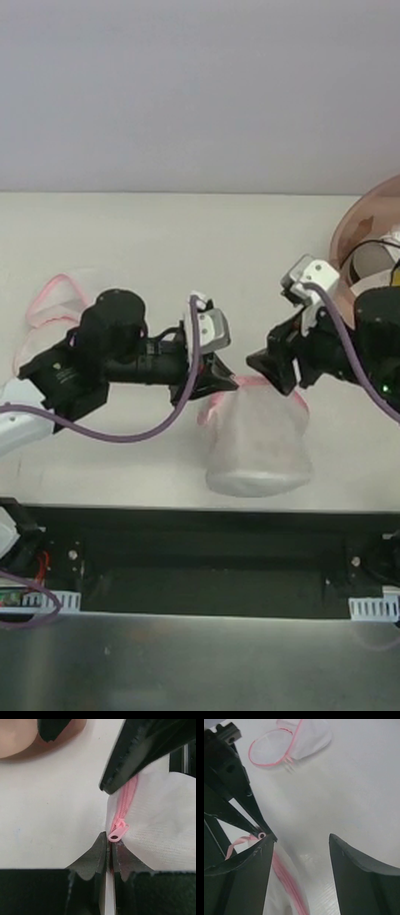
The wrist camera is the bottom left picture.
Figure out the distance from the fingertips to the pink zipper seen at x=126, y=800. Something like 0.033 metres.
